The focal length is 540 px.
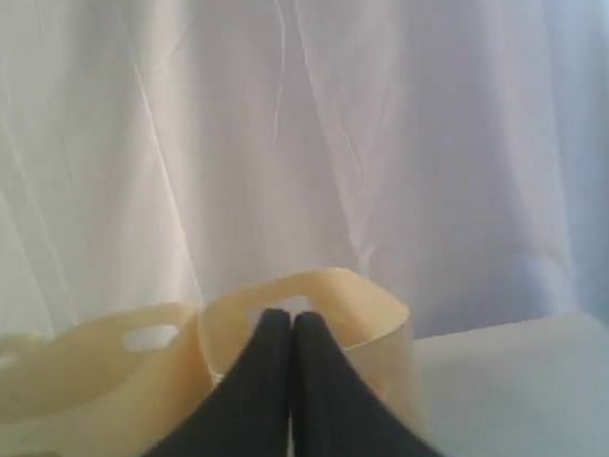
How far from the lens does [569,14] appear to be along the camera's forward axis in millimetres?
682

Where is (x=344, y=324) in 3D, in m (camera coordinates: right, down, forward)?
(0.049, 0.118, 0.674)

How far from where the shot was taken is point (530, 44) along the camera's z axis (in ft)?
2.324

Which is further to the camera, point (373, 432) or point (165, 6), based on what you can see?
point (165, 6)

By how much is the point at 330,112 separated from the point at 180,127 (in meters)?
0.212

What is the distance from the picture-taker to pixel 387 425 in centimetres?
7.6

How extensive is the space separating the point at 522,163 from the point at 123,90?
560 mm

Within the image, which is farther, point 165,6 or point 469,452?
point 165,6

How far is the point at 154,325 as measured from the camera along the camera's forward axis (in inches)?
26.38

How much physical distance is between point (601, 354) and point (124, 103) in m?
0.669

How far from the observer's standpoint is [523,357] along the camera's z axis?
65.1 centimetres

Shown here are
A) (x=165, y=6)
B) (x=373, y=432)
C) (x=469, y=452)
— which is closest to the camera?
(x=373, y=432)

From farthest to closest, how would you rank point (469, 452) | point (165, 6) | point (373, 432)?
1. point (165, 6)
2. point (469, 452)
3. point (373, 432)

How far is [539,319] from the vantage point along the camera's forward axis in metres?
0.789

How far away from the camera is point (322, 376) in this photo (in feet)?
0.290

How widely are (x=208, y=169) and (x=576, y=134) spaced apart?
50.0 centimetres

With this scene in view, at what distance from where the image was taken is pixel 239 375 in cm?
8.7

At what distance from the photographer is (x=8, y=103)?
758 millimetres

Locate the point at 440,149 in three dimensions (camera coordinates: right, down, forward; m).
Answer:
(0.191, -0.111, 0.763)

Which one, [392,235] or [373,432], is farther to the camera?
[392,235]

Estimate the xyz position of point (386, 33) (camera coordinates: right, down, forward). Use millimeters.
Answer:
(109, -259, 713)

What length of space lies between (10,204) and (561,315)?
80.5cm

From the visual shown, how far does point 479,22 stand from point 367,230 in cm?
31.7
